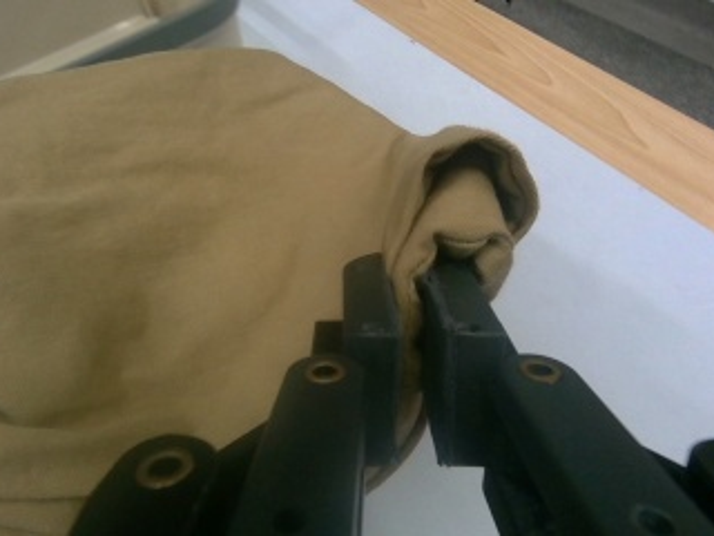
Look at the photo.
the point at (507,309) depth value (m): 0.246
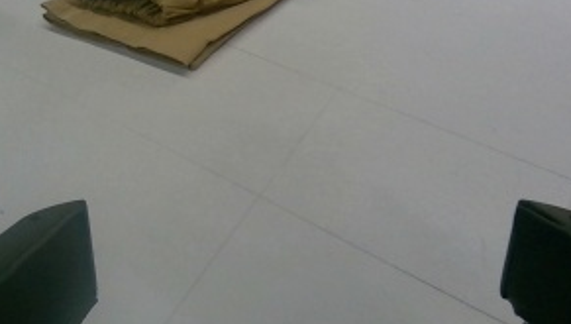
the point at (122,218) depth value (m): 0.215
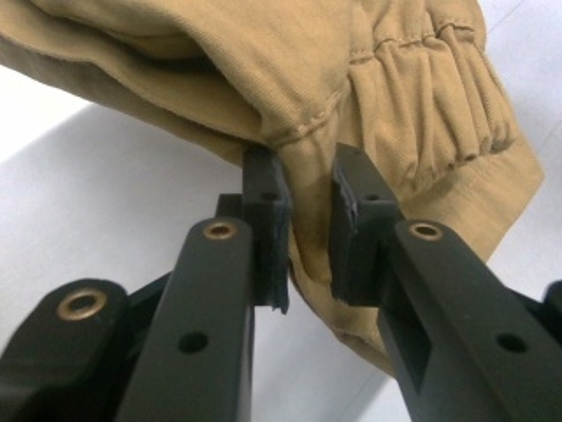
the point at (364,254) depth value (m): 0.082
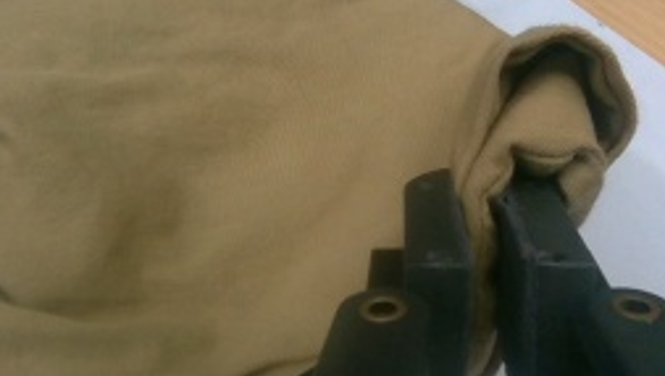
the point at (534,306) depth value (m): 0.072
